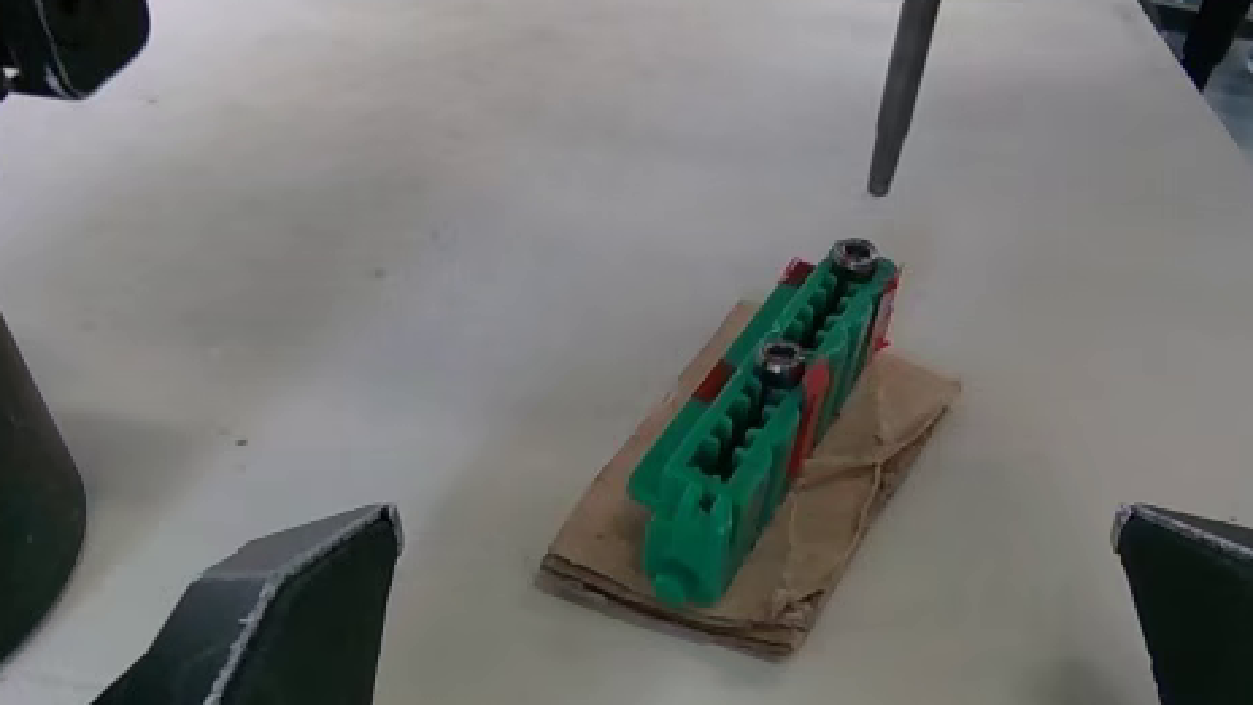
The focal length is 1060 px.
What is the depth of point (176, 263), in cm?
14.1
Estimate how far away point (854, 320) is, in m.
0.115
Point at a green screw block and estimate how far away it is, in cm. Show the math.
Position in the image: (711, 479)
Endpoints: (702, 382), (809, 450)
Size in the image = √((809 − 702)² + (450 − 382)²) = 127 px
True size ≈ 1.3 cm
Distance from the camera = focal length × true size ÷ size in the image = 1060 × 1.3 ÷ 127 = 10.9 cm
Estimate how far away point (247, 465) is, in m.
0.116
